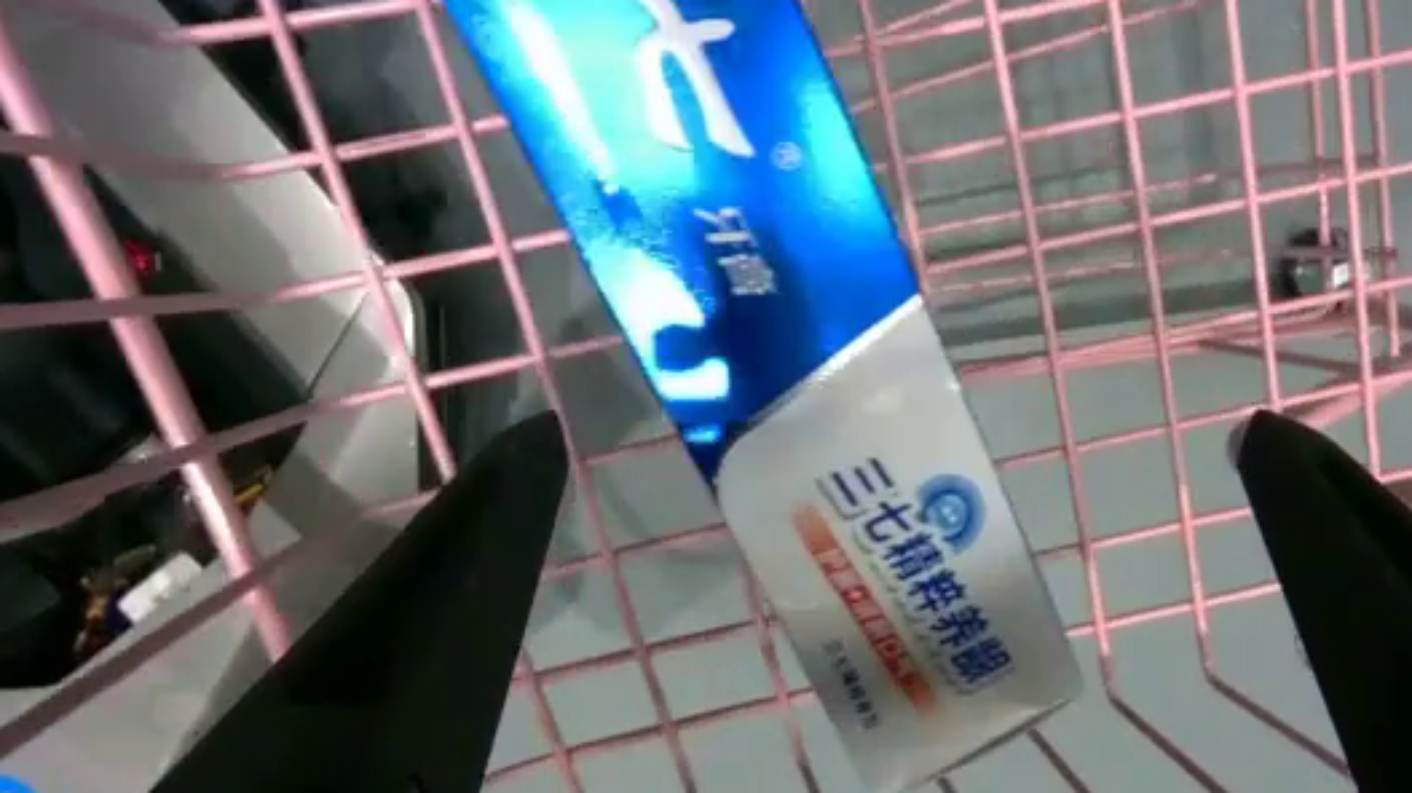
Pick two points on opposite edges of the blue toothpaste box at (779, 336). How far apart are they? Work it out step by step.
Physical span ≈ 4.5 cm
Opposite edges: (662, 399), (910, 267)
Apparent span = √((910 - 662)² + (399 - 267)²) = 281 px
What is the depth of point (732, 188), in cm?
13.2
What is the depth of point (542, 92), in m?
0.124
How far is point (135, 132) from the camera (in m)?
0.501
